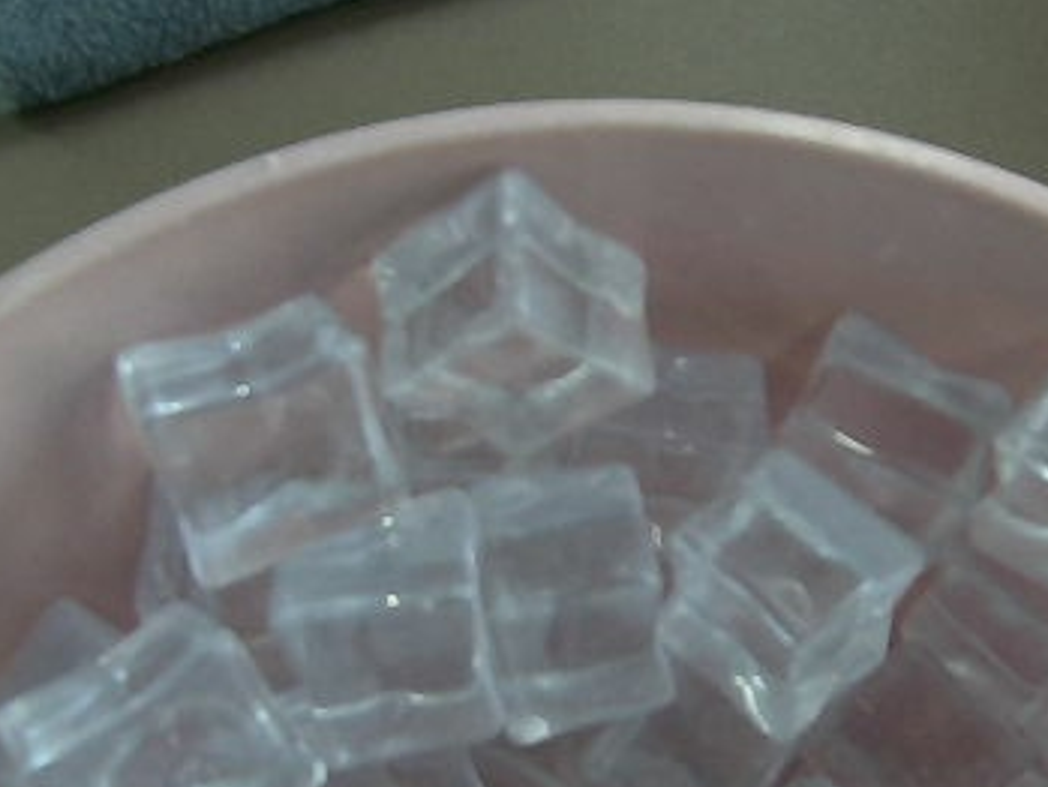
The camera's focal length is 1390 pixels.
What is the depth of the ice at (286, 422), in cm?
14.6
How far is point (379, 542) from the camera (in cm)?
15.6
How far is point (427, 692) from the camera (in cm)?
15.9
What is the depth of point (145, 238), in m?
0.141
